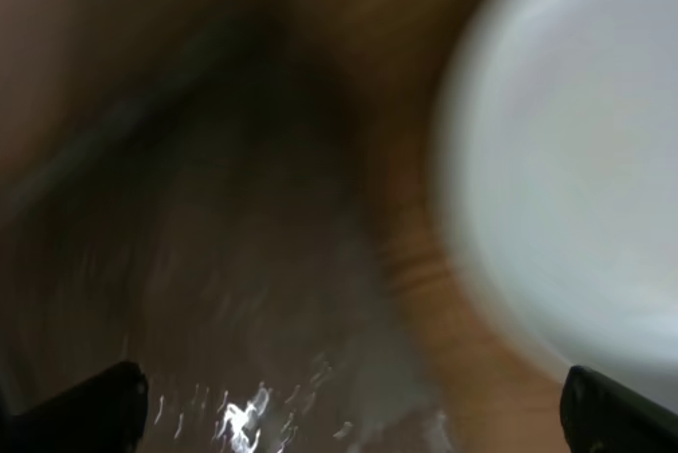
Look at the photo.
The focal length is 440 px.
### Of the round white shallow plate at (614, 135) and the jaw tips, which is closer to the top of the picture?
the round white shallow plate at (614, 135)

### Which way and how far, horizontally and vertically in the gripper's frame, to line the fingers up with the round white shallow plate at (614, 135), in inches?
right: 4.1 inches, up: 1.3 inches

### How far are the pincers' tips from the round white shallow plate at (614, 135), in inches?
5.9 inches

